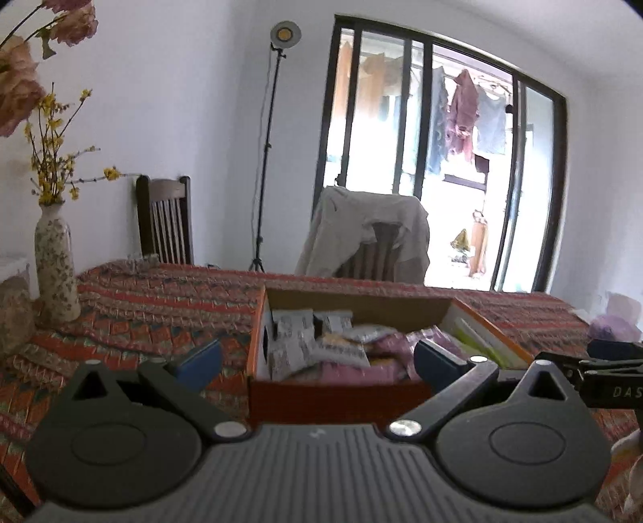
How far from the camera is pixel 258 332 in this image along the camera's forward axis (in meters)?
0.32

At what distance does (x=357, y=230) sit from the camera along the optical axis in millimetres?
1260

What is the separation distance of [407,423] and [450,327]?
459 mm

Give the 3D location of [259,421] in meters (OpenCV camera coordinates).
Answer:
(-0.055, 0.141, 0.248)

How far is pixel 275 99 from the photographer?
1751 millimetres

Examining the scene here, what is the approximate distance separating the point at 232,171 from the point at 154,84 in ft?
3.65

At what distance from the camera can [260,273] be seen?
716 millimetres

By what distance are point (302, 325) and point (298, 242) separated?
5.140 ft

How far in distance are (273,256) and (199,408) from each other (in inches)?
76.29

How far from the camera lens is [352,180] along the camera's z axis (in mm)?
2087

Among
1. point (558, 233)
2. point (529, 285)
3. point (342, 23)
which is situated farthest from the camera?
point (529, 285)

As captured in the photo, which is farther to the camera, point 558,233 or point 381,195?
point 558,233

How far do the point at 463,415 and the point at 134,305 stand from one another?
54.5 centimetres

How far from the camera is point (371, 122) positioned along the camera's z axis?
2007 mm

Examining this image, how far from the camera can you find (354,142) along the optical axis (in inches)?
79.31

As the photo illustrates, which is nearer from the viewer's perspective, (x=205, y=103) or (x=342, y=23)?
(x=205, y=103)

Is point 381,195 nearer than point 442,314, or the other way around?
point 442,314

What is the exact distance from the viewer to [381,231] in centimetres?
127.0

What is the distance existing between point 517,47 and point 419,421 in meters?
3.02

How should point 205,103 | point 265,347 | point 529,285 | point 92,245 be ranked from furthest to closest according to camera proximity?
point 529,285 → point 205,103 → point 92,245 → point 265,347

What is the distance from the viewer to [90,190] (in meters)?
0.54

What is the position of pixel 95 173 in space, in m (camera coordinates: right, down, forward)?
(-0.535, -0.225, 0.547)

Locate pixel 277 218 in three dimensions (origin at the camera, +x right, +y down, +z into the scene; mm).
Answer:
(-269, -324, 1939)
